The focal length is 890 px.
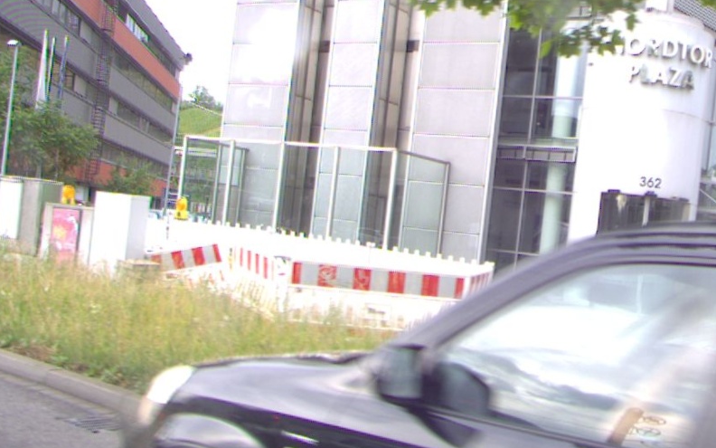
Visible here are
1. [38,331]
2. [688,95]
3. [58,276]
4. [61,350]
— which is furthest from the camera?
[688,95]

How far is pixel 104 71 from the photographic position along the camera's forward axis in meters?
75.7

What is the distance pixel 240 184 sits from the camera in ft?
88.2

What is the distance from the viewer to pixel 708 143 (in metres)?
22.9

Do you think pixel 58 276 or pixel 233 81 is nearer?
pixel 58 276

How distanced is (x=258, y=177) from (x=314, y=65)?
140 inches

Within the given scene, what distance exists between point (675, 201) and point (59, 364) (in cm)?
1524

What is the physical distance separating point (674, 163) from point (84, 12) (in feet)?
197

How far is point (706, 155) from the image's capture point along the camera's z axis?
22813 millimetres

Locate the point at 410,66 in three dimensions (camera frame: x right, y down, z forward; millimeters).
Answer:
(1569, -4272, 25556)

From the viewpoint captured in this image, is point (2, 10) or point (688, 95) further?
point (2, 10)

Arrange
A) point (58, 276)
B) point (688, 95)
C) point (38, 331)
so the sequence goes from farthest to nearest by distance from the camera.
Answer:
point (688, 95)
point (58, 276)
point (38, 331)

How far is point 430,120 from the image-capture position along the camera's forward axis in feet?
76.4

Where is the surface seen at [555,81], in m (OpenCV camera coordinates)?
(6.34, -4.45, 28.20)

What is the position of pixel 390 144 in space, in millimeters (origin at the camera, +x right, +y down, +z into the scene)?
(955, -2115, 25098)

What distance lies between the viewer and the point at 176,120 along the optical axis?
5238 centimetres

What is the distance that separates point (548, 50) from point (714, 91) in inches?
700

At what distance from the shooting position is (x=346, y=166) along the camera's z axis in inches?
981

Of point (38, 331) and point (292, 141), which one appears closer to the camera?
point (38, 331)

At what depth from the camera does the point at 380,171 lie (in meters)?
24.9

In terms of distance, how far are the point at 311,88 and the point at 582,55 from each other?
1995 cm

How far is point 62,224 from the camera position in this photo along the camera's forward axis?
46.0 ft

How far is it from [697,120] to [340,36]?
10.3 metres
